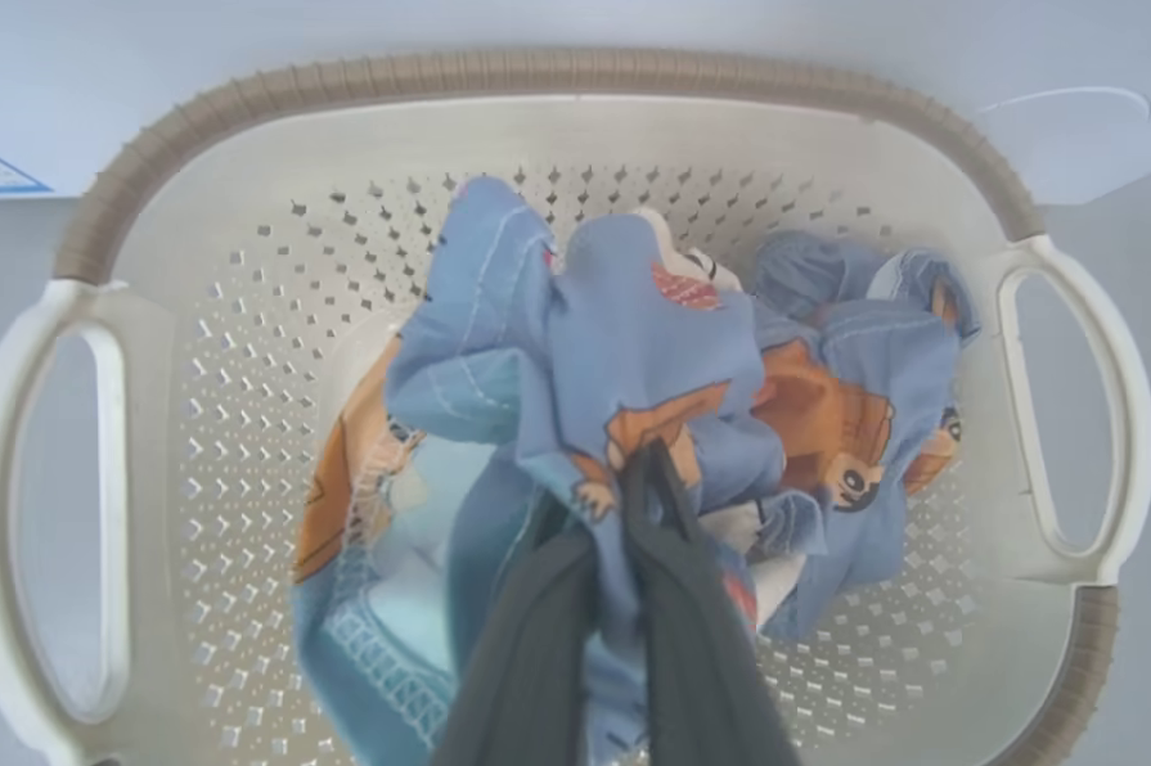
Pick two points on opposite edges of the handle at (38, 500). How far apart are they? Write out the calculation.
Actual span ≈ 10.0 cm
Endpoints: (36, 304), (41, 752)
Span in the image = √((41 - 36)² + (752 - 304)²) = 448 px
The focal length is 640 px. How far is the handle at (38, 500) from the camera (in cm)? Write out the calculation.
Distance from the camera = focal length · actual span / span in the image = 640 · 10.0 / 448 = 14.3 cm
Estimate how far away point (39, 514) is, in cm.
25.2
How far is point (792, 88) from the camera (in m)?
0.190
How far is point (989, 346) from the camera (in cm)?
21.3
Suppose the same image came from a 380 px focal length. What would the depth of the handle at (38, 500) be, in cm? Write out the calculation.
Distance from the camera = focal length · actual span / span in the image = 380 · 10.0 / 448 = 8.5 cm
